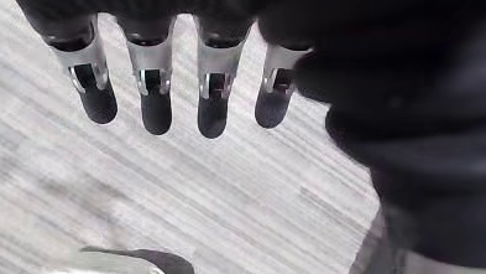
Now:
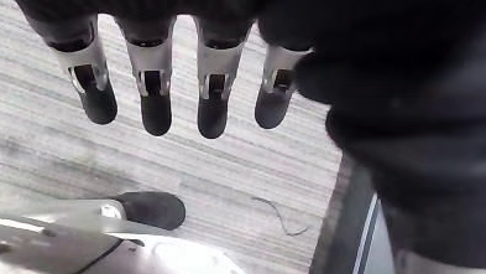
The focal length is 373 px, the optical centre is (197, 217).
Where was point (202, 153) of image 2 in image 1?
[222, 228]
